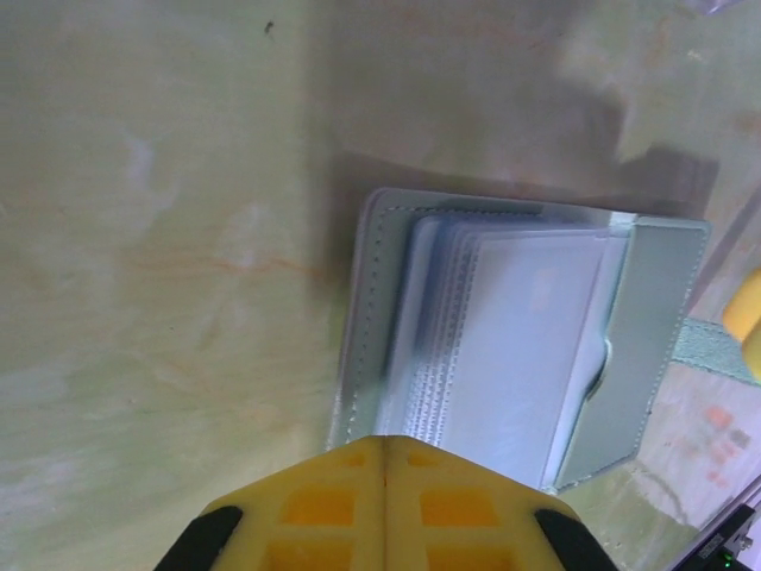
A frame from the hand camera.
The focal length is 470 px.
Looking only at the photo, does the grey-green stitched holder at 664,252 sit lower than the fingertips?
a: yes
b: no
b: no
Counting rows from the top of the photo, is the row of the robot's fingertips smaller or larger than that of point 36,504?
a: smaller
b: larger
a: smaller
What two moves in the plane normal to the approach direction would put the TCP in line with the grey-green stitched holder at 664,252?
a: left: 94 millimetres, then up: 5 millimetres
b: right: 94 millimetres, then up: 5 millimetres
b: right: 94 millimetres, then up: 5 millimetres
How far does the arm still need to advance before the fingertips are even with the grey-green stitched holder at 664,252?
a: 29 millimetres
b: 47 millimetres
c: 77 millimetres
c: 77 millimetres
